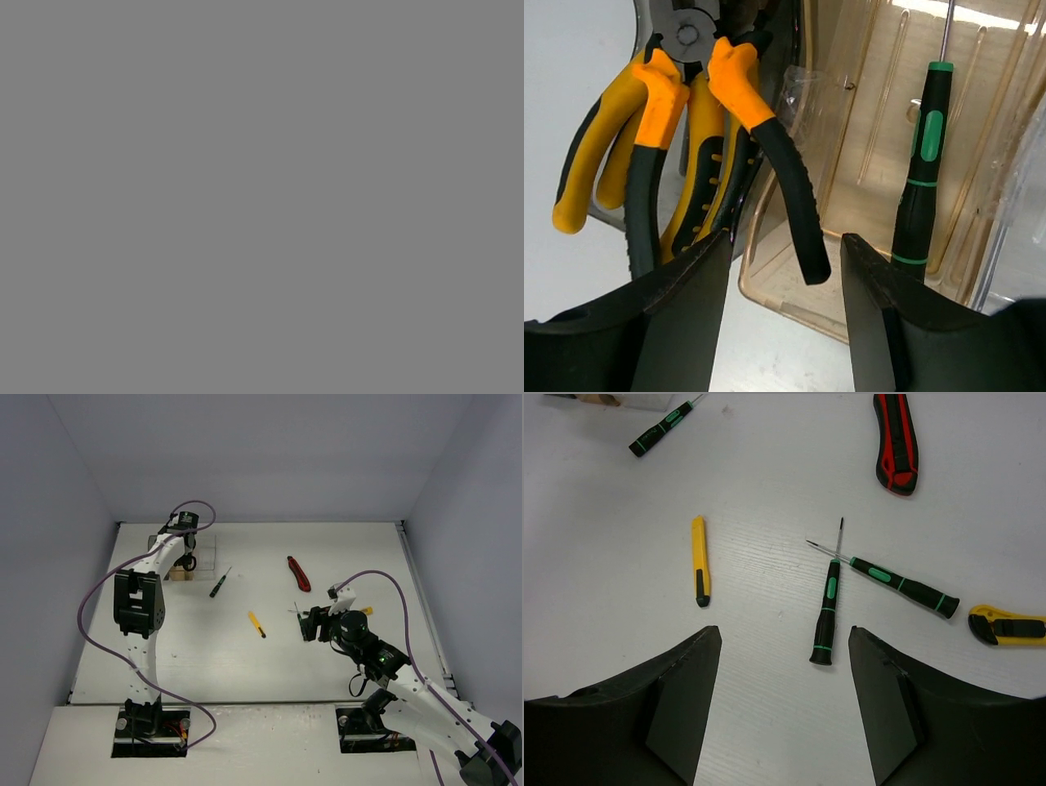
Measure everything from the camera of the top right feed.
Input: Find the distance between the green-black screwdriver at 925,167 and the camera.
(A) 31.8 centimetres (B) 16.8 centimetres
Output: B
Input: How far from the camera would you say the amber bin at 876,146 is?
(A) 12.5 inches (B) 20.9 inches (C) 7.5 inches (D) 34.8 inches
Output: C
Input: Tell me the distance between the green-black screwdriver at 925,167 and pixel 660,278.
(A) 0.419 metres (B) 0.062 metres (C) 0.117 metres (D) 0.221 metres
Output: C
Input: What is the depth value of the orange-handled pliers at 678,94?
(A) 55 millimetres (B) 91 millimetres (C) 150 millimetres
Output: C
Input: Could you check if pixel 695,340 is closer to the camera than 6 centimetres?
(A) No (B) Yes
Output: A
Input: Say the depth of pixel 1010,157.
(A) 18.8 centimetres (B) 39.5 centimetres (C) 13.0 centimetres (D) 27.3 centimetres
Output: C
